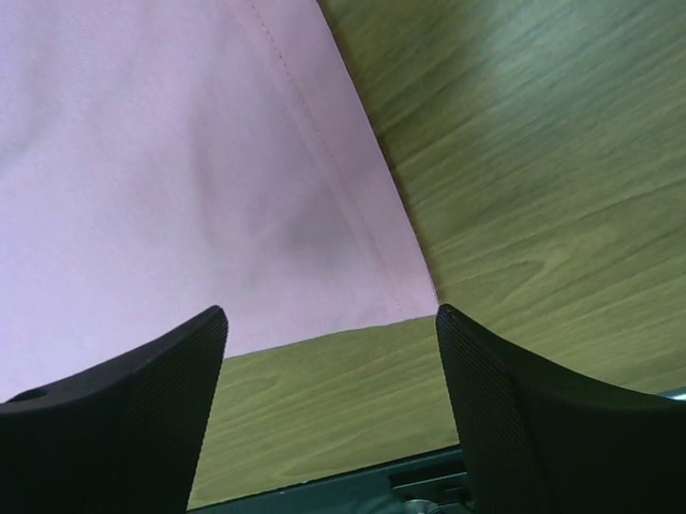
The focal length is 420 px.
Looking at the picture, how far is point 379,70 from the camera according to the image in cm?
12.9

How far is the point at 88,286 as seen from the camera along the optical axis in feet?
0.67

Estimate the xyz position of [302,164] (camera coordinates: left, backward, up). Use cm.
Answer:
(1.6, -15.2, 3.4)

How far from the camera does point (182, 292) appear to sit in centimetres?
20.0

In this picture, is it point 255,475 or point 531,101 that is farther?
point 255,475

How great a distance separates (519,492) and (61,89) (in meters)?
0.18

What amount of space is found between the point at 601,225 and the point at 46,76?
203 millimetres

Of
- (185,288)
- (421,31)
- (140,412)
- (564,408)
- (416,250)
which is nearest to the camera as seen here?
(564,408)

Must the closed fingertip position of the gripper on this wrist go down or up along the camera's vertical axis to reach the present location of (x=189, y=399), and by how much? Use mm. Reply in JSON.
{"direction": "down", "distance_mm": 18}

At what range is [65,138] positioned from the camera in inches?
6.05

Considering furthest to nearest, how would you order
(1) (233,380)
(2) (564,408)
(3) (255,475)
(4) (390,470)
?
(3) (255,475) > (4) (390,470) > (1) (233,380) > (2) (564,408)

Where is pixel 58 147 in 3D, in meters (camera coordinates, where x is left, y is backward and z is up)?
(0.108, -0.156, 0.042)

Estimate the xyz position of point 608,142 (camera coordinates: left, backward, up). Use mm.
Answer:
(-86, -137, 38)

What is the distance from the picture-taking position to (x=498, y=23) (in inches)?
4.65

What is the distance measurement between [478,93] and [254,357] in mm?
168

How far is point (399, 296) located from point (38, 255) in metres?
0.17

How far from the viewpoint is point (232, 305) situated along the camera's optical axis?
0.664ft

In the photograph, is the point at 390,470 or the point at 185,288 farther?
the point at 390,470

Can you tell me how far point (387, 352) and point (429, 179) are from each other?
99 millimetres

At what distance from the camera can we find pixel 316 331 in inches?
8.20

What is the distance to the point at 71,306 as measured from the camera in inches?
8.44

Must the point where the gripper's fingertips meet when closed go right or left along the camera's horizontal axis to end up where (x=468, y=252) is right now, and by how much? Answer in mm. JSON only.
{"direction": "right", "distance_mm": 56}

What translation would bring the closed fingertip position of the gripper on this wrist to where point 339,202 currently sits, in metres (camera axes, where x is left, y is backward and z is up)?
(-0.003, -0.011, 0.041)

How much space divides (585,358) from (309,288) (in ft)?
0.46

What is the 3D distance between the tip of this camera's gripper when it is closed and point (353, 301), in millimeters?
45

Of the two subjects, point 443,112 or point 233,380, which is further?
point 233,380

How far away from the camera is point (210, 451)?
30.3 cm
